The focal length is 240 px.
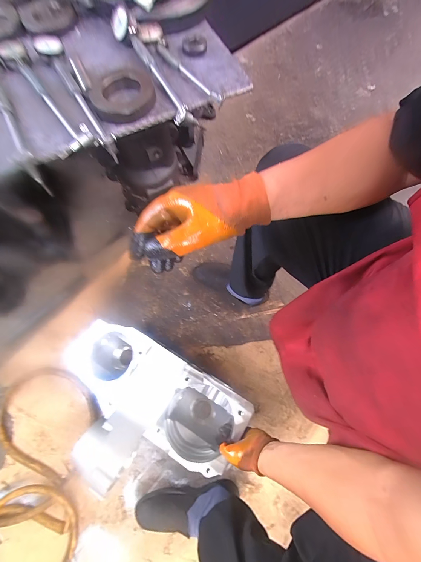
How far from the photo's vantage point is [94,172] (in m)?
1.029

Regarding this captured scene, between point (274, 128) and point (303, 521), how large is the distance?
1.284m

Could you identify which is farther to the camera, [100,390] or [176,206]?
[100,390]

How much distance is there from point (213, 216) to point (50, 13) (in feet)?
2.346

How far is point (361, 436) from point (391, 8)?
7.027 ft

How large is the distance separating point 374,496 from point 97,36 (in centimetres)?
93.3

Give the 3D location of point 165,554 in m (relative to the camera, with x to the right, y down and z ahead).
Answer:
(-0.114, 0.686, 0.590)

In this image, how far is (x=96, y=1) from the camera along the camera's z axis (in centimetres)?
53.1

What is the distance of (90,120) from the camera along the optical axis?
1.491 feet

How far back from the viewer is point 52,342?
0.783 metres

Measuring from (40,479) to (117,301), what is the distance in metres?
0.524

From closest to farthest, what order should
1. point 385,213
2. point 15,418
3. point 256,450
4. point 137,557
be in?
point 385,213 → point 256,450 → point 137,557 → point 15,418

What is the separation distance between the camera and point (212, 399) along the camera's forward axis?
2.090ft

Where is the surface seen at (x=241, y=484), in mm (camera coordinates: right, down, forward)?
(84, 549, 640)

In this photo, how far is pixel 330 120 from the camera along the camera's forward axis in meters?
1.088

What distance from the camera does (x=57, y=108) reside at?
18.38 inches

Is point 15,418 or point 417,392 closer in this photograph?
point 417,392

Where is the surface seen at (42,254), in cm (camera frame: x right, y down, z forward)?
(-54.0, -8.5, 77.0)

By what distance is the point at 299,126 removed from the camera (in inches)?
42.77

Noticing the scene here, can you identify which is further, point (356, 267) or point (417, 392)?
point (356, 267)

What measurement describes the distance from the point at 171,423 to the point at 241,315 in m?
0.372

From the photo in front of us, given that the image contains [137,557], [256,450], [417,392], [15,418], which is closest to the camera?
[417,392]

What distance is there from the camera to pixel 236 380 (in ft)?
2.376
